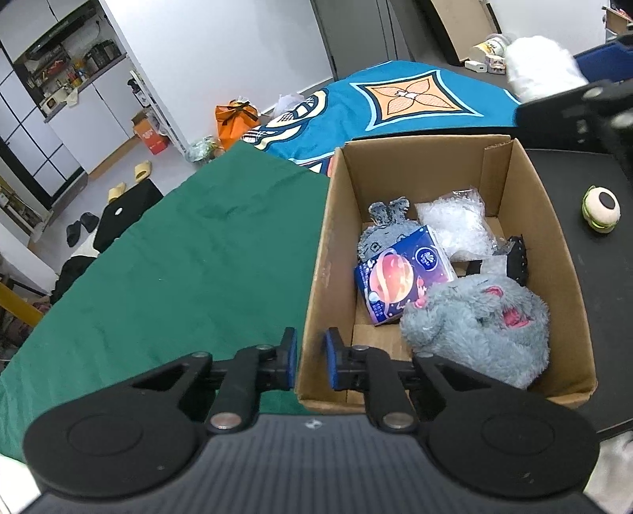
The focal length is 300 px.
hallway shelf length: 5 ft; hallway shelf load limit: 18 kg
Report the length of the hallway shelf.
The hallway shelf is 5 ft long.
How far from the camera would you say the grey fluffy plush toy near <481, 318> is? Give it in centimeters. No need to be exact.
14 cm.
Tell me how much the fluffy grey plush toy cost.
The photo doesn't show what the plush toy cost, so I can't tell.
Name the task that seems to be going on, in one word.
Packing
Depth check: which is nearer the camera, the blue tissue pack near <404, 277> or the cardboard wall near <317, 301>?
The cardboard wall.
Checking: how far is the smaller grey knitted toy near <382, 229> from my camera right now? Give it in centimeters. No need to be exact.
25 cm.
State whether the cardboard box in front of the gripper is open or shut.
Open
